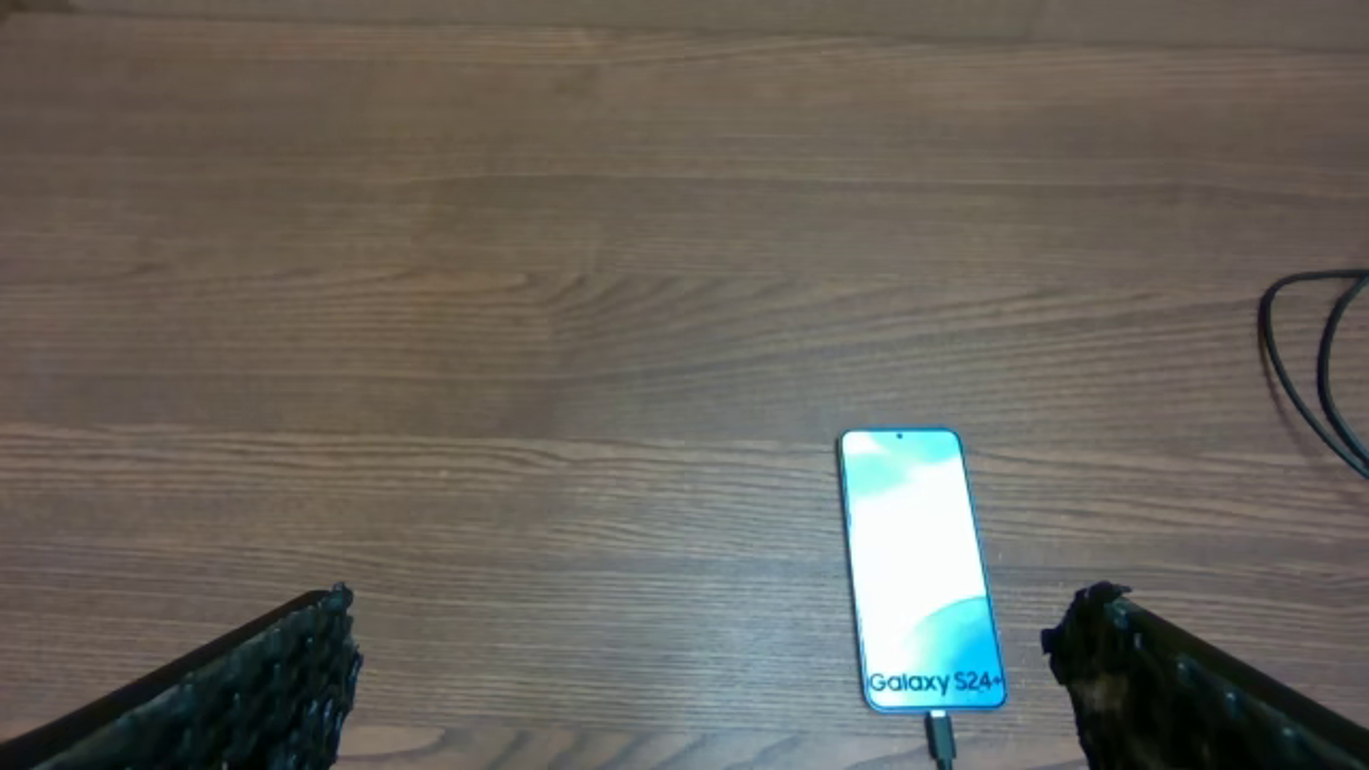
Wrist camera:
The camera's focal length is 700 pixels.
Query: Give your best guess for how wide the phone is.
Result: around 7.5 centimetres
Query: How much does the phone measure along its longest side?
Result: around 15.6 centimetres
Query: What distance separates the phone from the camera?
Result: around 39.0 centimetres
